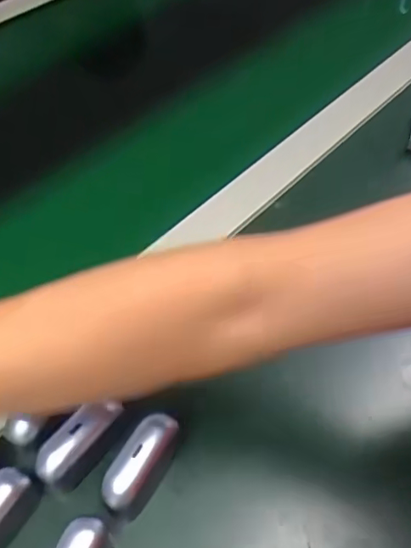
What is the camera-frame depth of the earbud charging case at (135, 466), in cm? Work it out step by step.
Edge pixels: (171, 417), (111, 510)
Physical size across the view ≈ 6.4 cm
Size in the image = √((171 − 111)² + (510 − 417)²) = 111 px
Focal length ≈ 550 px
Distance from the camera = focal length × physical size ÷ size in the image = 550 × 6.4 ÷ 111 = 31.7 cm
